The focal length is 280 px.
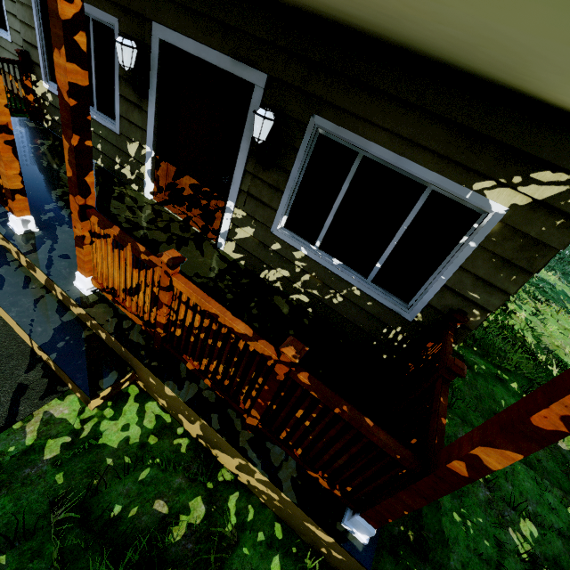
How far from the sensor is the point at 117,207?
416 cm

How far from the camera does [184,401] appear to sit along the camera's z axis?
2.39m

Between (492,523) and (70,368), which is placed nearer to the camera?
(70,368)

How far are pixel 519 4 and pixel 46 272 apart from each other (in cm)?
383

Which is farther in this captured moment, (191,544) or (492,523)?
(492,523)

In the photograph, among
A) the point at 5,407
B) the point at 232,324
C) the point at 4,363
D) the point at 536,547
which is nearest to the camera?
the point at 232,324

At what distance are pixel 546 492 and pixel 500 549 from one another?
1.12 metres

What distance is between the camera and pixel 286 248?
12.0 ft

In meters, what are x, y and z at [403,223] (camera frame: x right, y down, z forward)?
(1.20, -0.62, 2.90)

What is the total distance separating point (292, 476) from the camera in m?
2.23

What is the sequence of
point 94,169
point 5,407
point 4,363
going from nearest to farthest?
1. point 5,407
2. point 4,363
3. point 94,169

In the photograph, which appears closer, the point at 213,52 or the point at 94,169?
the point at 213,52

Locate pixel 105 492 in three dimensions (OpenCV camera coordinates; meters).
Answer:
(-1.33, 1.54, 2.11)

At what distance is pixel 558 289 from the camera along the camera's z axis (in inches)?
404

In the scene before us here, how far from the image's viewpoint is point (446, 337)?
2.75 metres

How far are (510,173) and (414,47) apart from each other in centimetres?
123

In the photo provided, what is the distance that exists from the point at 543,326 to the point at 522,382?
10.9ft

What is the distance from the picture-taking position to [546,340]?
6.61 metres

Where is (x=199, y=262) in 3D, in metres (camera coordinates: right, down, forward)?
(-1.16, -0.31, 3.85)

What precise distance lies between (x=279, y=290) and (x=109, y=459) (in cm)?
252

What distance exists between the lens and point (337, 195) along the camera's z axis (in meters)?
3.13

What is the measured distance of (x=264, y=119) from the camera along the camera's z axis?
2842mm

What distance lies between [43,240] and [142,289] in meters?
1.77
